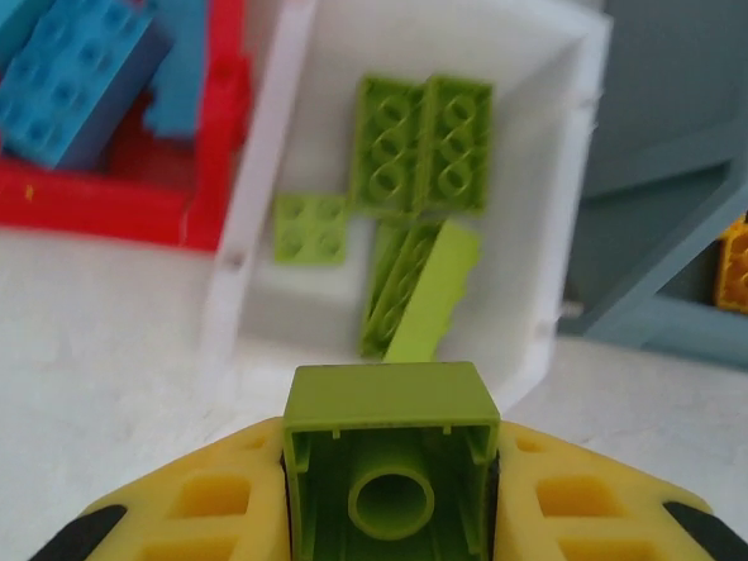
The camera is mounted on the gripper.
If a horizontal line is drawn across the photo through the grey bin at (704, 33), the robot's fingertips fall below it.
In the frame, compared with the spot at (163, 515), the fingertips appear higher.
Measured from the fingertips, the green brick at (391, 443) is 1.5 cm away.
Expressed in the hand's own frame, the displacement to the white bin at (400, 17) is 0.5 cm right, 7.4 cm up and 16.1 cm forward.
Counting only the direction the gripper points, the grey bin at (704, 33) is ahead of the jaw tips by 15.7 cm.
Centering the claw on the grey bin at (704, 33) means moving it 13.1 cm right and 6.8 cm up.
